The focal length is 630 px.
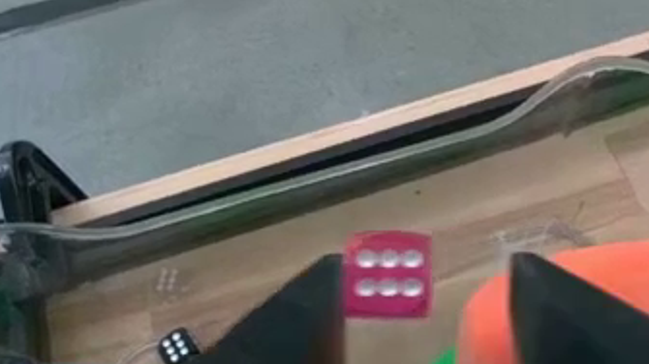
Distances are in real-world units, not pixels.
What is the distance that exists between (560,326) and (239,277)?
222mm

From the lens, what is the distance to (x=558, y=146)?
11.80 inches

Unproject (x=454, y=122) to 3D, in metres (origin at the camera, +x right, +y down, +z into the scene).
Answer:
(0.064, -0.029, 0.303)

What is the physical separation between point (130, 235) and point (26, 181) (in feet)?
0.168

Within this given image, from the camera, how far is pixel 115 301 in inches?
11.55

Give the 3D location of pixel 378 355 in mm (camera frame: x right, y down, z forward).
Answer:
(23, 73, 267)

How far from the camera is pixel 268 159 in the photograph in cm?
30.8

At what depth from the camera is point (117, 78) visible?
4.690 ft

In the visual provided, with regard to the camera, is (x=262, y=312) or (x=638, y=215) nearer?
(x=262, y=312)

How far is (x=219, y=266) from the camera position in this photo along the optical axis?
29.5 cm

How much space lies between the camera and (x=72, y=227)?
0.294 metres

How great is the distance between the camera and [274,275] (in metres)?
0.290

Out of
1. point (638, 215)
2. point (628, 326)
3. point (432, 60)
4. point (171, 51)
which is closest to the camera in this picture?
point (628, 326)

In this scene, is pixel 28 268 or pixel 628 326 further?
pixel 28 268

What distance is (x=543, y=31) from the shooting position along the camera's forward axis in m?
1.347

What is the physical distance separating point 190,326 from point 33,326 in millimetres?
66

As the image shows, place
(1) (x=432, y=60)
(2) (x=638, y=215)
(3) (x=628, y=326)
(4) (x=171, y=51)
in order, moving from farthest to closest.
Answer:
(4) (x=171, y=51) → (1) (x=432, y=60) → (2) (x=638, y=215) → (3) (x=628, y=326)

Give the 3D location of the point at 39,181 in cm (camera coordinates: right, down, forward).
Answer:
(-13.3, -0.1, 30.5)

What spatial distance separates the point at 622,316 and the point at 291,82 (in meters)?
1.316

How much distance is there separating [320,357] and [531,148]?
0.816 ft

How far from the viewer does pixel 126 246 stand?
300mm

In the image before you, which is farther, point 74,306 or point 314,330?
point 74,306

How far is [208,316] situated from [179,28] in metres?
1.300
